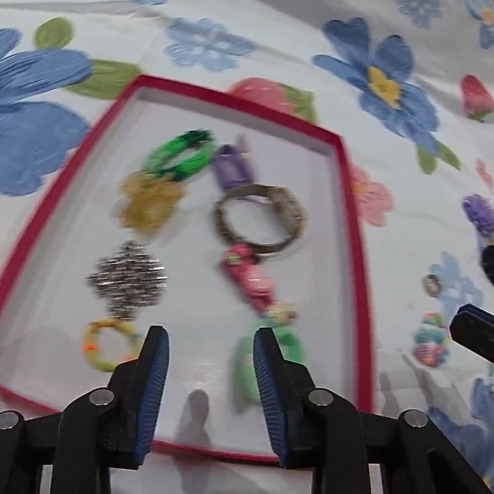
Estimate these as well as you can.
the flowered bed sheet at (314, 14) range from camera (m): 0.39
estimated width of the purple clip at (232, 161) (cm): 3
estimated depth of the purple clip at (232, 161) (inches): 10
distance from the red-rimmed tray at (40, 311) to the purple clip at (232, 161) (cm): 18
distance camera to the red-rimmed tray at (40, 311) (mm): 162
